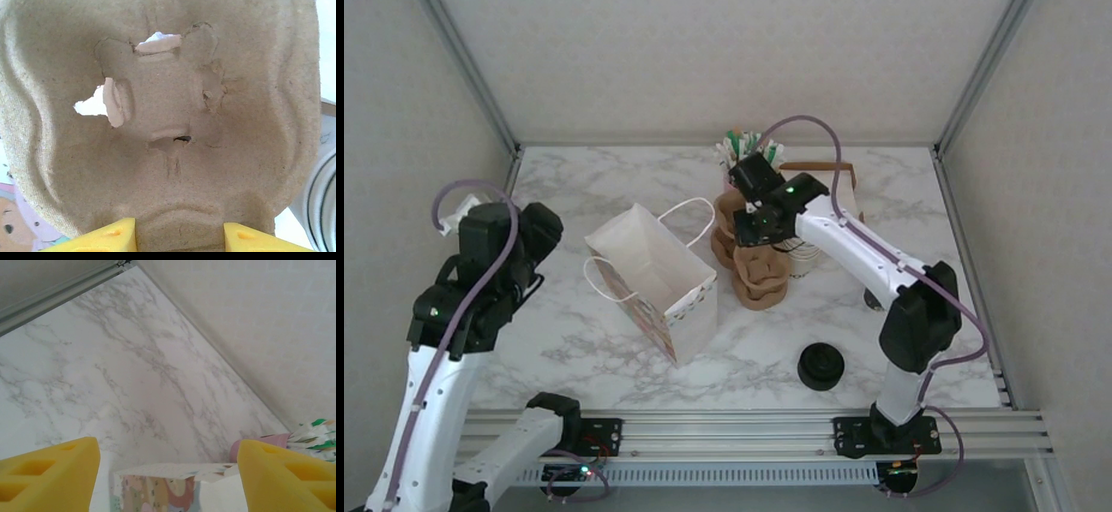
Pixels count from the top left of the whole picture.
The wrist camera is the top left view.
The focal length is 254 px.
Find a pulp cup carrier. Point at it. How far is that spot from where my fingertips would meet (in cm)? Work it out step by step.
Where the fingertips would meet: pixel (180, 232), depth ≈ 9.3 cm
Pulp cup carrier: pixel (153, 109), depth ≈ 12.1 cm
Forward = object depth − fingertip depth = 12.1 − 9.3 = 2.8 cm
Right of the fingertips ≈ -1.3 cm
Down from the fingertips ≈ -4.8 cm
Distance = √(forward² + right² + down²) = √(2.8² + (-1.3)² + (-4.8)²) = 5.7 cm
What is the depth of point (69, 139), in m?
0.092
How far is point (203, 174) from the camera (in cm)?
10.5
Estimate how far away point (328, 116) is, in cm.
24.8
